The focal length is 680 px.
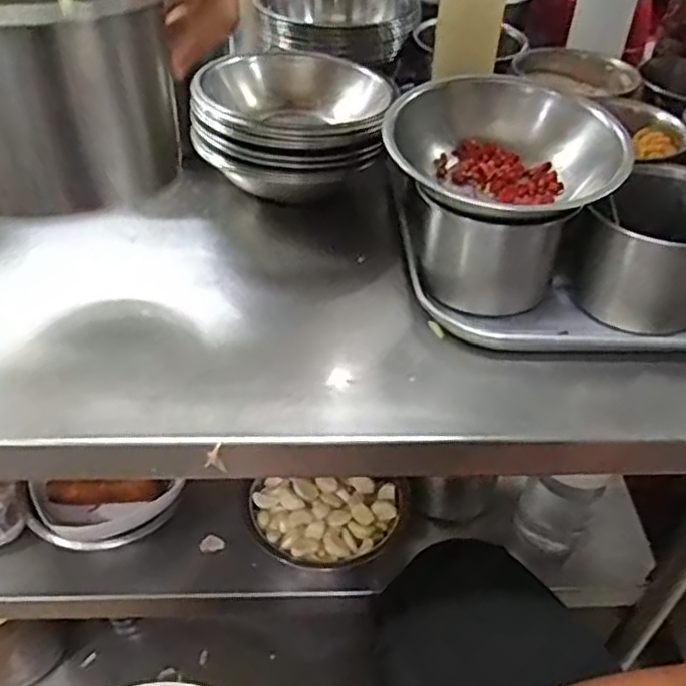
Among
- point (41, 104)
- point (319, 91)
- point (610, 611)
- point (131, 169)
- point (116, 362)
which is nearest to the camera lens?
point (41, 104)

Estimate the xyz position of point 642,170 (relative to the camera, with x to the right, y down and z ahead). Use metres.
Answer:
(0.232, -0.133, 0.535)

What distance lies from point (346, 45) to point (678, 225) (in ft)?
1.28

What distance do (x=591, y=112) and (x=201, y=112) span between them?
0.30 meters

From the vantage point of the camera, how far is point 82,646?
3.189 feet

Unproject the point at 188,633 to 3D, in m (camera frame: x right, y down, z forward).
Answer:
(-0.224, 0.422, 0.970)

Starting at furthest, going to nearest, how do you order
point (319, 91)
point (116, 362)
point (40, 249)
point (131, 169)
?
1. point (319, 91)
2. point (40, 249)
3. point (116, 362)
4. point (131, 169)

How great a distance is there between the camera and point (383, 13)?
2.537 feet

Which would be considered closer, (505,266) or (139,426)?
(139,426)

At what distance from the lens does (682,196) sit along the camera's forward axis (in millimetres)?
527

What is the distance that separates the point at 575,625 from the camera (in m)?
0.58

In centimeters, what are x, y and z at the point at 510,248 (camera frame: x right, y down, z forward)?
(12.2, -6.8, 49.9)

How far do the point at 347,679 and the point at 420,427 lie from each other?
0.68 meters

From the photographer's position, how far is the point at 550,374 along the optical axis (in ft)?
1.56

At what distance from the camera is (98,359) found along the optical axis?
495 millimetres

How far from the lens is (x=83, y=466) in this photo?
432 mm

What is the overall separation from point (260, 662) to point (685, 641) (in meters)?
0.64

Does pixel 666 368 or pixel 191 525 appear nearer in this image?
pixel 666 368

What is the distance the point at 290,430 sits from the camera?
0.43 meters

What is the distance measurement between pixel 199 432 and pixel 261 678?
2.285ft

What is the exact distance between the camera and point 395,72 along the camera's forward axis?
0.79m

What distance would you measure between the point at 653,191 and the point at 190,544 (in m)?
0.57

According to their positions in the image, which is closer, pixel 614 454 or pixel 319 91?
pixel 614 454
